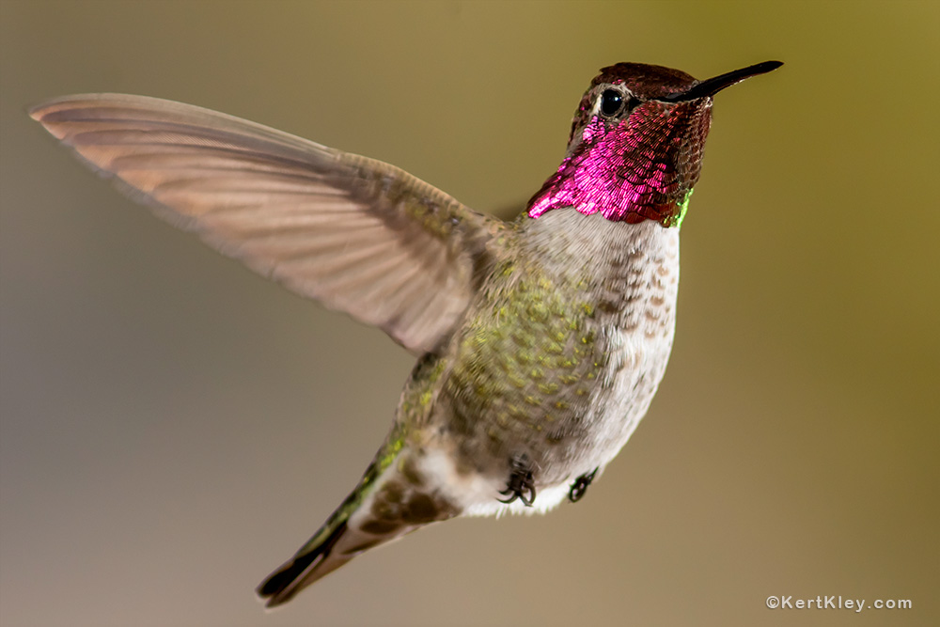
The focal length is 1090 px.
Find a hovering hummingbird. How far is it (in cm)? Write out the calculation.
Pixel: (447, 287)
Edge pixels: (30, 112), (667, 349)
Apparent span = √((667 - 30)² + (349 - 112)²) = 680 px
Real span ≈ 8.5 cm
Distance = focal length · real span / apparent span = 1090 · 8.5 / 680 = 13.6 cm
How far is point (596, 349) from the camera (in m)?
0.135
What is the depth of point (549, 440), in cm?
14.0
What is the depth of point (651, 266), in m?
0.135
